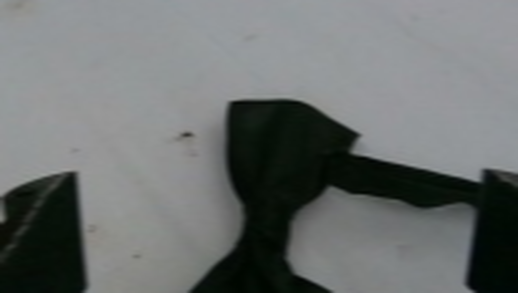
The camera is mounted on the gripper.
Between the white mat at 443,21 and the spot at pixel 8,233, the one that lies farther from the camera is the white mat at 443,21.
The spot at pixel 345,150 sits 19.1 centimeters from the camera.
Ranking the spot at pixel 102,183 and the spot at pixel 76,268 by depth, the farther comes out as the spot at pixel 102,183.
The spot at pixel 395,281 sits 17.2 centimeters from the camera.
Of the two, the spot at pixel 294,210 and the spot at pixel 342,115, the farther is the spot at pixel 342,115.
